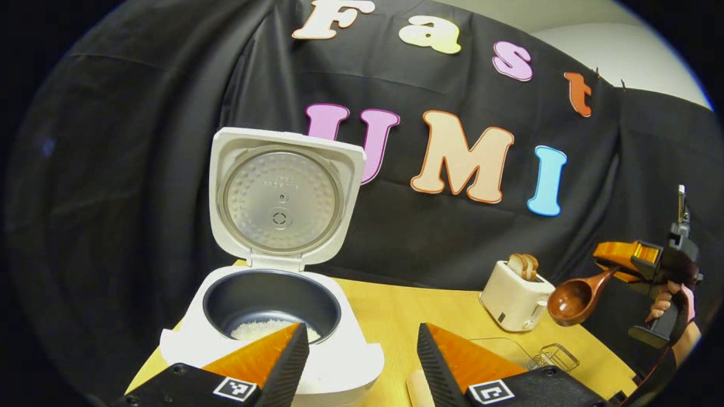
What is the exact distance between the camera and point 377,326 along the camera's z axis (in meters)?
0.49

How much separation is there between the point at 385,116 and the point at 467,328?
2.343 ft

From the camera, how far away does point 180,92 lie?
475mm

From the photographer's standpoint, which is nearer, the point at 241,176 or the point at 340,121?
the point at 241,176

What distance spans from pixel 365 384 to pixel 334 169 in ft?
1.00

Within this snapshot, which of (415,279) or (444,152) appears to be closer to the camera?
(444,152)

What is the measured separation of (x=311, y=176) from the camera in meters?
0.35

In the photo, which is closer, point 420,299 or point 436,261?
point 420,299

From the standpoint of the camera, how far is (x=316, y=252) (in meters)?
0.40

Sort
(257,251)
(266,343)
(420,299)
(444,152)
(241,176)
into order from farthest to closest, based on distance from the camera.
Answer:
(444,152), (420,299), (257,251), (241,176), (266,343)

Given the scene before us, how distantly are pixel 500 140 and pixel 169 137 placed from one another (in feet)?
3.24

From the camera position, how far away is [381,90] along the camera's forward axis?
0.70 metres

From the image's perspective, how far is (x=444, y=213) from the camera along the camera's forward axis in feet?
2.48

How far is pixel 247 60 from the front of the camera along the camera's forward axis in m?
0.62

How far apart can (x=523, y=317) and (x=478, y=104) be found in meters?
0.73

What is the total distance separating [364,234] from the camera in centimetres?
77.9

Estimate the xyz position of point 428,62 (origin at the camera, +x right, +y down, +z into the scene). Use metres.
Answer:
(0.211, -0.531, 0.668)

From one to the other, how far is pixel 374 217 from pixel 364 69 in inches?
21.52

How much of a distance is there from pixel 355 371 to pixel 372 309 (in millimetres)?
405

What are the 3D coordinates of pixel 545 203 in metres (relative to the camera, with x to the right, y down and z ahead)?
(0.653, -0.013, 0.709)

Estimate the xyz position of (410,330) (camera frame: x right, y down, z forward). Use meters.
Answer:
(0.111, 0.327, 0.486)

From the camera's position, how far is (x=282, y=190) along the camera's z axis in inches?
13.84

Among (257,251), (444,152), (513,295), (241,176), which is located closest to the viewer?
(241,176)
